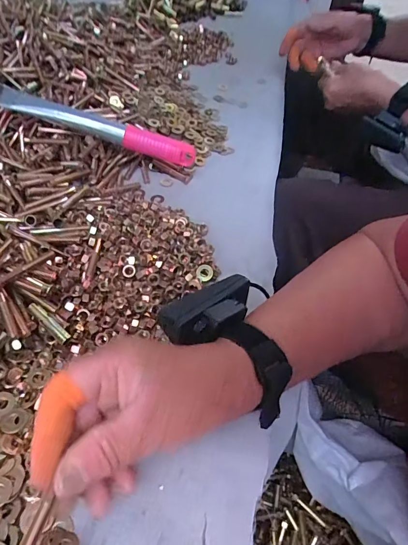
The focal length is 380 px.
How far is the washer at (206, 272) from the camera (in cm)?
37.3
